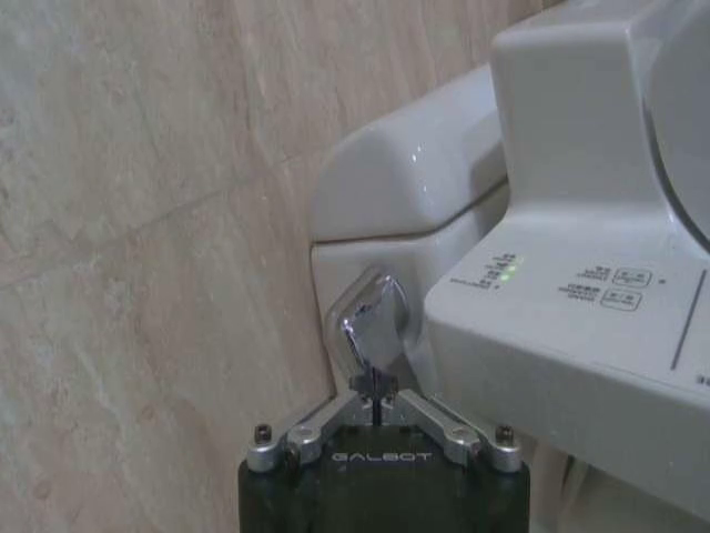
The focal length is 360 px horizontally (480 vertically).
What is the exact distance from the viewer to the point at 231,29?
370 mm

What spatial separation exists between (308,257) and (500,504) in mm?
318

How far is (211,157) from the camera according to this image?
351mm

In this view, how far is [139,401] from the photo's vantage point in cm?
31.1

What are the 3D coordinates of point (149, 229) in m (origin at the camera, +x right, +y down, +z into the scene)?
(-0.184, -0.029, 0.318)

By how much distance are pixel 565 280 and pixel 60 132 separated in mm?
357

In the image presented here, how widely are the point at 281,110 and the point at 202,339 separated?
0.666 ft

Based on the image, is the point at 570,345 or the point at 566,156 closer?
the point at 570,345

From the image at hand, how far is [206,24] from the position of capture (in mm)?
353

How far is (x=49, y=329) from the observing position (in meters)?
0.276

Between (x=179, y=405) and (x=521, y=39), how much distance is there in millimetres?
343

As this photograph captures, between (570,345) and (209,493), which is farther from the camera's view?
(209,493)

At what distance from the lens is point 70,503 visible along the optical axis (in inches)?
11.06

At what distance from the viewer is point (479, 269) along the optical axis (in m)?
0.207

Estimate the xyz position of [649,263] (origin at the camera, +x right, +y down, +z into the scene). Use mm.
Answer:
(137, -4, 168)

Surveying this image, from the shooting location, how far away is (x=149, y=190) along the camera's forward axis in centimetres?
31.8

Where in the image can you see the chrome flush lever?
[373, 324]

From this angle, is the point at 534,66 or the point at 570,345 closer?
the point at 570,345
